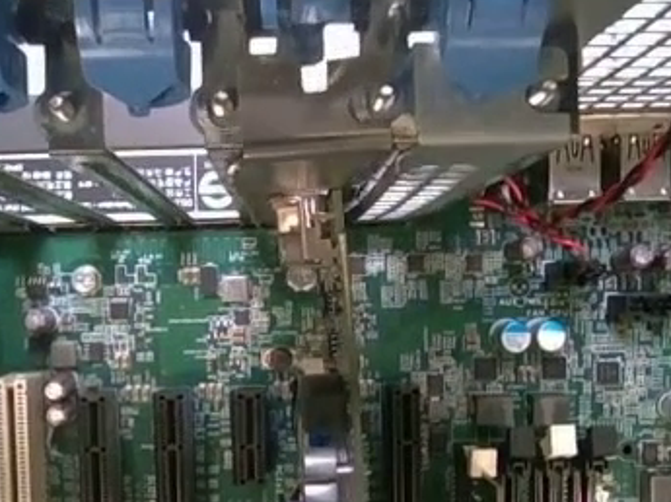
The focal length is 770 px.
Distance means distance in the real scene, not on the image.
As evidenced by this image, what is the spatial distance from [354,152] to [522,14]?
0.092 feet

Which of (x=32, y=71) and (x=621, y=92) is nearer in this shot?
(x=32, y=71)

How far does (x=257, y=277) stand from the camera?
207 mm

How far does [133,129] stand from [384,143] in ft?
0.107

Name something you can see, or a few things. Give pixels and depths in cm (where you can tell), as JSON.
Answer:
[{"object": "blue latches", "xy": [131, 39], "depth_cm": 8.5}, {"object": "gpu", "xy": [319, 497]}, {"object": "motherboard", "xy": [578, 419], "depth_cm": 21.1}]

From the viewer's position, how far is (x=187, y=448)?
0.197 meters

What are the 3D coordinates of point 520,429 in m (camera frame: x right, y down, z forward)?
(0.046, 0.045, 0.194)

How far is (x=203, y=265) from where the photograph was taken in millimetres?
206

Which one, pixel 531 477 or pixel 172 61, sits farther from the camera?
pixel 531 477

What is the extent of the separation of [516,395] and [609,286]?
38 mm

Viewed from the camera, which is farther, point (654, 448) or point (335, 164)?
point (654, 448)

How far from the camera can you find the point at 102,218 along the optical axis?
185 millimetres

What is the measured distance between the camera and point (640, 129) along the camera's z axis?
193 mm

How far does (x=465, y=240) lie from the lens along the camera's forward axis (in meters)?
0.212

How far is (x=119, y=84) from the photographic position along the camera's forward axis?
90 mm

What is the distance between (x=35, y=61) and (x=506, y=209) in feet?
0.432

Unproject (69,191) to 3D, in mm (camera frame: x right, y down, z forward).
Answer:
(-50, -11, 140)

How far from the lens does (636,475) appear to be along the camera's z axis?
0.693 feet
